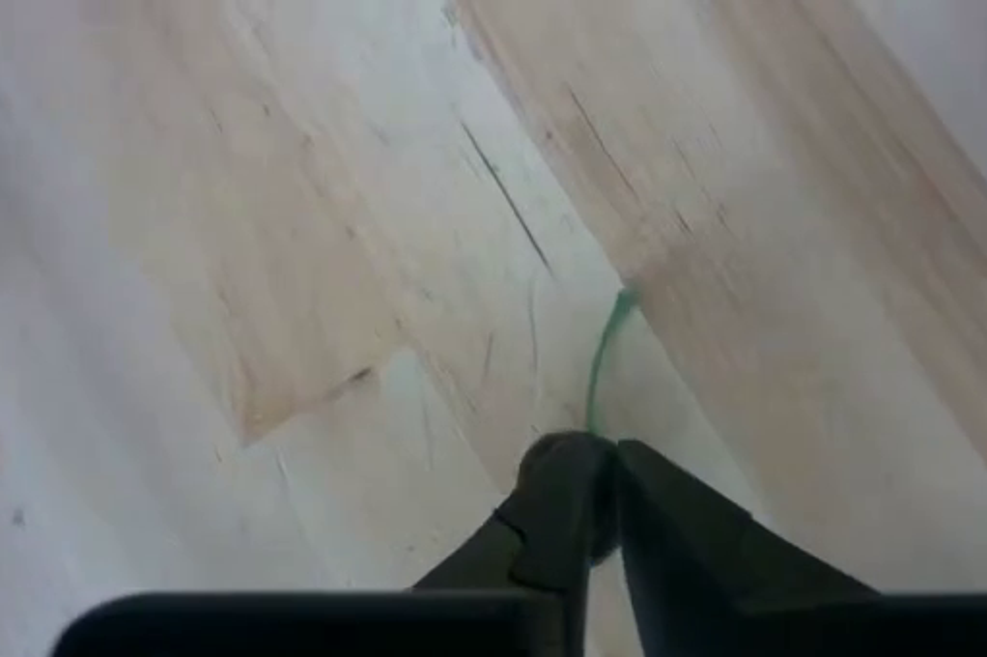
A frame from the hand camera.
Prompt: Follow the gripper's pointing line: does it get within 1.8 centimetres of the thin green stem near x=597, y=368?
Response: Yes

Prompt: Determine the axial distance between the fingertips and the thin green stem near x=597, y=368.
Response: Roughly 2.7 centimetres

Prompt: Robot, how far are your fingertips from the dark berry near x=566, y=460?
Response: Roughly 1.7 centimetres

